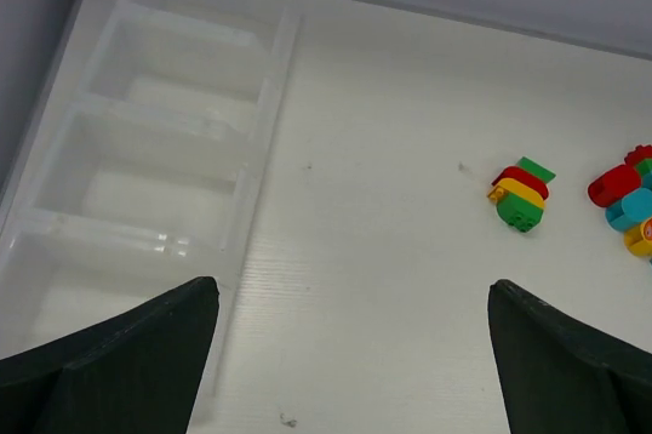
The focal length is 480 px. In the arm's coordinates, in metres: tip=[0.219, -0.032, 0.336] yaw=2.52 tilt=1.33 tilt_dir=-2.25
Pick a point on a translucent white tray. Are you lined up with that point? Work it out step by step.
Translucent white tray: at (138, 203)
Going straight down, the gripper lands at: (282, 397)
Offset right in the image ≈ -0.161 m
Offset up in the image ≈ 0.182 m
Image right, in the arm's axes = (cos(yaw), sin(yaw)) = (cos(2.52), sin(2.52)) = (-0.813, 0.582)
Image up, in the arm's axes = (-sin(yaw), cos(yaw)) = (-0.582, -0.813)
Move = offset right × image right + offset up × image up = -0.161 × (-0.813, 0.582) + 0.182 × (-0.582, -0.813) = (0.025, -0.242) m
New position = tip + move = (0.219, -0.032) + (0.025, -0.242) = (0.244, -0.274) m
Length of the move = √(0.025² + (-0.242)²) = 0.243 m
Lined up (within 0.02 m)? 0.243 ≥ 0.02, so no
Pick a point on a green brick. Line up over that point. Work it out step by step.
Green brick: at (515, 211)
Going straight down, the gripper lands at: (282, 397)
Offset right in the image ≈ 0.248 m
Offset up in the image ≈ 0.211 m
Image right, in the arm's axes = (cos(yaw), sin(yaw)) = (cos(2.52), sin(2.52)) = (-0.813, 0.582)
Image up, in the arm's axes = (-sin(yaw), cos(yaw)) = (-0.582, -0.813)
Move = offset right × image right + offset up × image up = 0.248 × (-0.813, 0.582) + 0.211 × (-0.582, -0.813) = (-0.324, -0.027) m
New position = tip + move = (0.219, -0.032) + (-0.324, -0.027) = (-0.105, -0.059) m
Length of the move = √((-0.324)² + (-0.027)²) = 0.325 m
Lined up before moving (within 0.02 m)? 0.325 ≥ 0.02, so no
